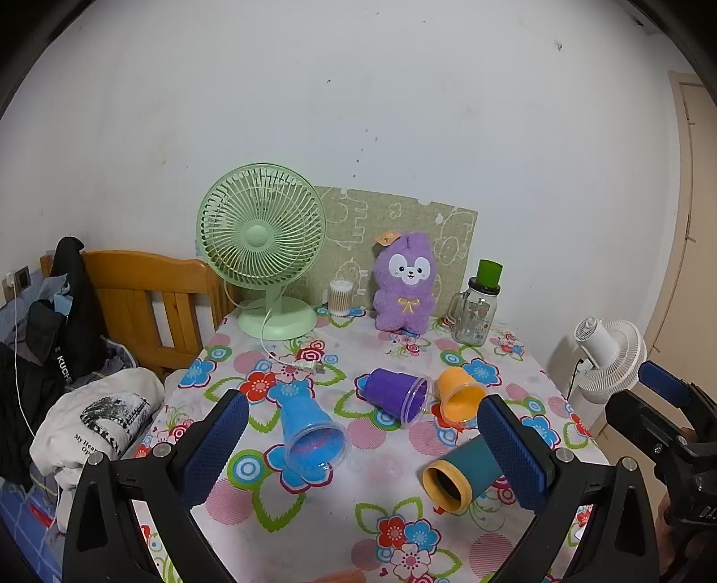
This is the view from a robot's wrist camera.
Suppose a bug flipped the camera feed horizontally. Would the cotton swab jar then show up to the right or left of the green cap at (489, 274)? Right.
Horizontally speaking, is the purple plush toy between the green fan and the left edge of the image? No.
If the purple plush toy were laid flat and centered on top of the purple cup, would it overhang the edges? Yes.
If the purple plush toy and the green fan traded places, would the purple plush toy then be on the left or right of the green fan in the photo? Left.
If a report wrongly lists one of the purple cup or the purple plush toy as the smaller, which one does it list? The purple plush toy.
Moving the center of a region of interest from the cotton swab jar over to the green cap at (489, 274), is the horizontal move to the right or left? Right.
